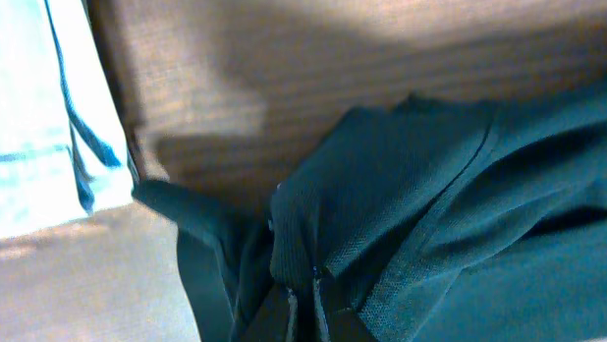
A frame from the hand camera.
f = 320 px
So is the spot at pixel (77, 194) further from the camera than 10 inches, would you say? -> No.
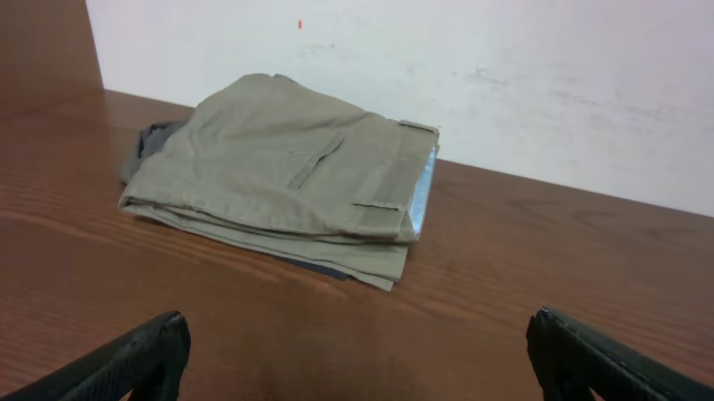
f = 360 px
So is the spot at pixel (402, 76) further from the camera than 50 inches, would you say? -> No.
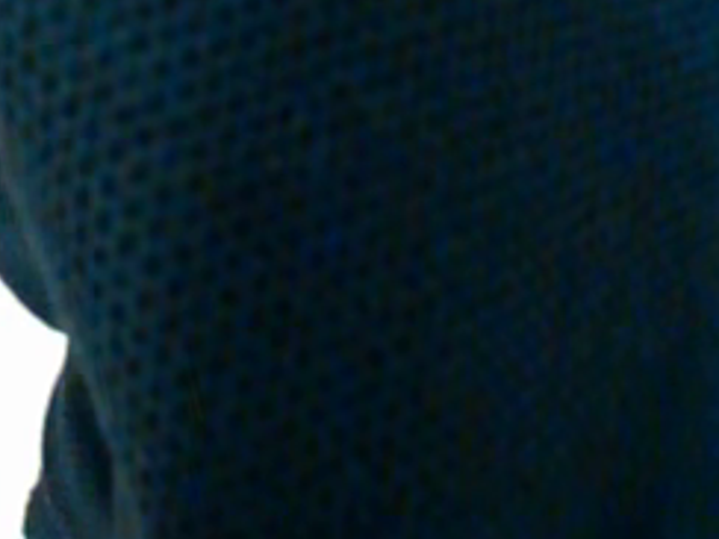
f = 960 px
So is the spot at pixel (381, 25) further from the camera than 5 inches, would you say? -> No.
